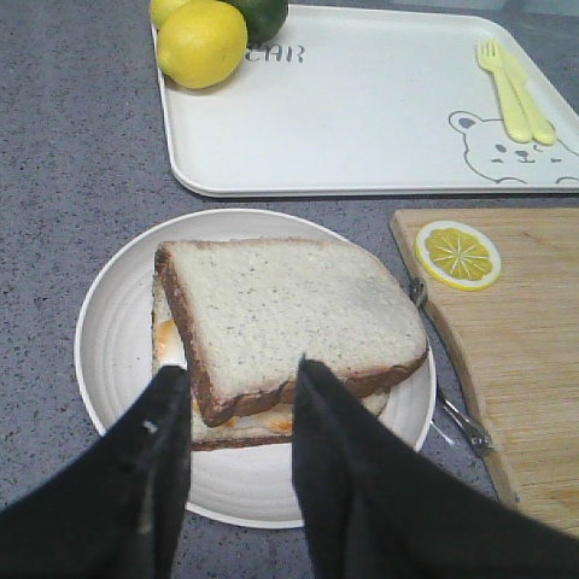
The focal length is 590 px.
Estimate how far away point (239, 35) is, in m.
0.484
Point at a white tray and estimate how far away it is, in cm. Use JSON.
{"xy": [361, 121], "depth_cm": 51.3}
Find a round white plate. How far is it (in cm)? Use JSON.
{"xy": [113, 350], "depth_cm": 33.1}
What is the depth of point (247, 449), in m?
0.313
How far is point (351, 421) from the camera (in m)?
0.092
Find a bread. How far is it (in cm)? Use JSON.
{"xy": [288, 314], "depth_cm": 31.2}
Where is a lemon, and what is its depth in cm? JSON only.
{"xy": [202, 41], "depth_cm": 46.6}
